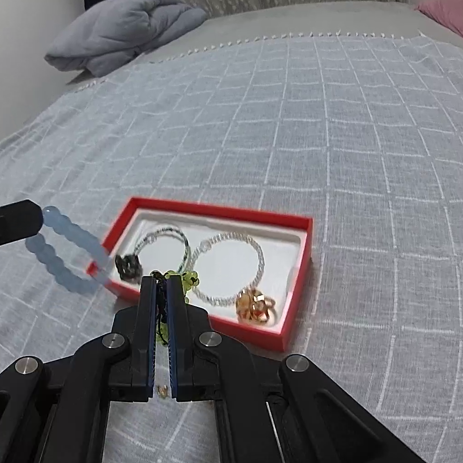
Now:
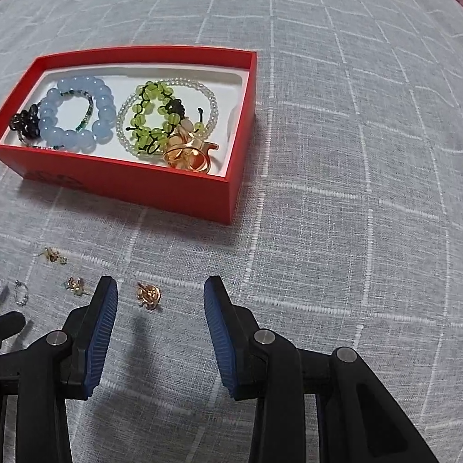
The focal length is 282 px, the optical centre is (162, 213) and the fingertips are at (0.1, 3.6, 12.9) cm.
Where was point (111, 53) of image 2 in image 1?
[198, 207]
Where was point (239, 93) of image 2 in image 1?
[298, 253]
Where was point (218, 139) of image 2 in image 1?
[277, 294]
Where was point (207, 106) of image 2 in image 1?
[273, 264]
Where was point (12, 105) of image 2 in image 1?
[111, 239]
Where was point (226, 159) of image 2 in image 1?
[283, 314]
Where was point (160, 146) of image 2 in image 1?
[234, 302]
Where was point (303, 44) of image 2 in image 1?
[354, 178]
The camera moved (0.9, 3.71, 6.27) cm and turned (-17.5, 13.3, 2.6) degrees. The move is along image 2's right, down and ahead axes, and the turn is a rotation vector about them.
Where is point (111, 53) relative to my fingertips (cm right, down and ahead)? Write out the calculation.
Match in image 1: (198, 207)
Lens distortion: too large to triangulate
Estimated depth ≈ 18.6 cm
Right of the camera ≈ -3.9 cm
Down from the camera ≈ -12.1 cm
From the fingertips = (right, down, depth) - fingertips = (-3.9, -12.1, 18.6) - (0.1, 3.6, 12.9) = (-4.0, -15.7, 5.7) cm
Between the fingers? no
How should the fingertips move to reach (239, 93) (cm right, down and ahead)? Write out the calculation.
Match in image 1: (298, 253)
Lens distortion: too large to triangulate
Estimated depth ≈ 16.2 cm
Right of the camera ≈ 4.9 cm
Down from the camera ≈ -7.6 cm
From the fingertips = (right, down, depth) - fingertips = (4.9, -7.6, 16.2) - (0.1, 3.6, 12.9) = (4.8, -11.2, 3.3) cm
Between the fingers? no
